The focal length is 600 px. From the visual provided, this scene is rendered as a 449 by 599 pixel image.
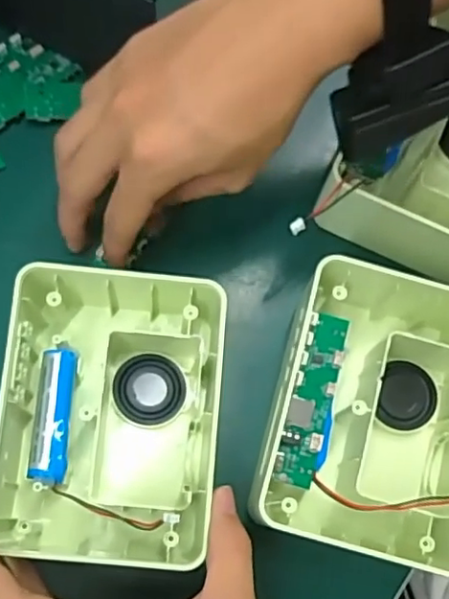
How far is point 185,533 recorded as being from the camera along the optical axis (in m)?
0.309

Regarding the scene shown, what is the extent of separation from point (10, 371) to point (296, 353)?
0.476 feet

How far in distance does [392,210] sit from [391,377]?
90mm

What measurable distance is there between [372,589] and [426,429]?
9.3cm

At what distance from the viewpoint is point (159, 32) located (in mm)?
304

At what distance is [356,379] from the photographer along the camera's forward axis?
1.137 feet

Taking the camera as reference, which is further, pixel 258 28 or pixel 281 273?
pixel 281 273

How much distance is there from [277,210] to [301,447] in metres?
0.145

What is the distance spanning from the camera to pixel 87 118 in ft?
1.001

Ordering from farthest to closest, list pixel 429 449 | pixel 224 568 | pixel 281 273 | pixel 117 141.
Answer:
pixel 281 273, pixel 429 449, pixel 117 141, pixel 224 568

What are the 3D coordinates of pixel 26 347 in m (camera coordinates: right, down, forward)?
(-0.100, 0.025, 0.299)

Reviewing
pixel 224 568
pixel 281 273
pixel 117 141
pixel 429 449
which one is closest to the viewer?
pixel 224 568

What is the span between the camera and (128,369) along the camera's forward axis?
1.078 ft

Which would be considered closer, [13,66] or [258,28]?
[258,28]

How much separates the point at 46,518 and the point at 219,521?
10.0 cm

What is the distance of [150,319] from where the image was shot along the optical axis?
0.344 meters

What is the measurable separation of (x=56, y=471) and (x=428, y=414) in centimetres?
20.5

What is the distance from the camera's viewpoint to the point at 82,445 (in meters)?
0.319

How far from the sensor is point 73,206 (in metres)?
0.314

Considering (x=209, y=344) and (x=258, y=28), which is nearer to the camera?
(x=258, y=28)

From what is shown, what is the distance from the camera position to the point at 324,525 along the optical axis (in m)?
0.319

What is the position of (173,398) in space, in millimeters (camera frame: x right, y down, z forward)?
(-28, 55, 326)

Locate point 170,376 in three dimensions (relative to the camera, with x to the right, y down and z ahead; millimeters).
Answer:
(-30, 43, 331)
